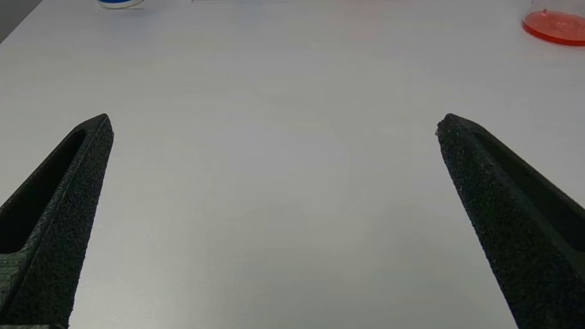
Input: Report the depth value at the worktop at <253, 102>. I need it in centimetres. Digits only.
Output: 34.9
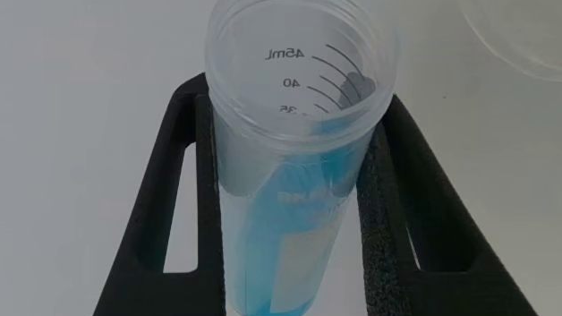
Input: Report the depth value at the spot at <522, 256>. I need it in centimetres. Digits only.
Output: 30.0
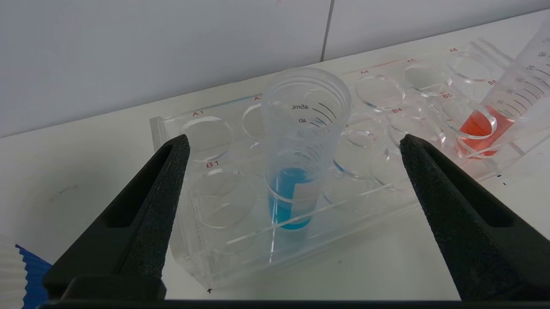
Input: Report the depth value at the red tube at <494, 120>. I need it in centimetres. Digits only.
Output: 17.1
